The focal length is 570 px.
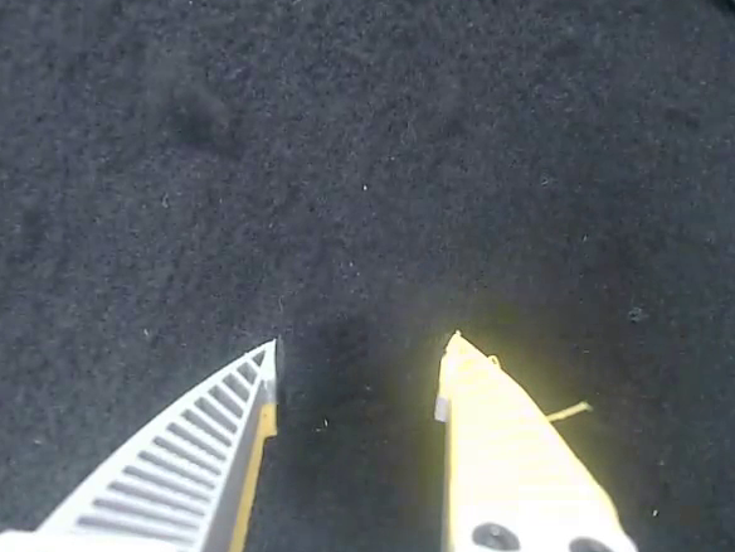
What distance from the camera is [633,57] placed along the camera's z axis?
16.4 cm

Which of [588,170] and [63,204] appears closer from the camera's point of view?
[63,204]

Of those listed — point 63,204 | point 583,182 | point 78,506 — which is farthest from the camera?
point 583,182

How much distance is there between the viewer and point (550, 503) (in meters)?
0.082

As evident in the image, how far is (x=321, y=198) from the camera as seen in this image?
0.146 meters

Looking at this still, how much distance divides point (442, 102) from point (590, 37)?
47 millimetres

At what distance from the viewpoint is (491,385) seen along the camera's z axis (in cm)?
11.2

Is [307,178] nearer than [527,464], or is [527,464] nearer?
[527,464]

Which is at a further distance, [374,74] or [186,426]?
[374,74]

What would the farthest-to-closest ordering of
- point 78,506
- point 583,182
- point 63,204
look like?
1. point 583,182
2. point 63,204
3. point 78,506

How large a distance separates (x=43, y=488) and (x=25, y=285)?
47 millimetres

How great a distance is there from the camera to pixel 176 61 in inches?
5.65

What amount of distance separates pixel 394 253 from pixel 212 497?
7.9 centimetres

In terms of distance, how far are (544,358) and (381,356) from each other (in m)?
0.043

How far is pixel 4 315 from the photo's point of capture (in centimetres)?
13.2

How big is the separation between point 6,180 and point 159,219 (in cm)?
3.7

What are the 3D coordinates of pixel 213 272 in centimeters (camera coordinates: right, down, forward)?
(-3.8, -0.1, 14.0)

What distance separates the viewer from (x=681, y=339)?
0.519 ft

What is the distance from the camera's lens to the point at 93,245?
137 millimetres

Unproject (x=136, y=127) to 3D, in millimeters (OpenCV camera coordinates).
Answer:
(-57, -37, 141)

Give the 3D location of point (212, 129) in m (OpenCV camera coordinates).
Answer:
(-0.039, -0.037, 0.144)

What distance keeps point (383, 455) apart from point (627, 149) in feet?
0.346

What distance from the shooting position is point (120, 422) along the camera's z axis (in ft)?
0.438
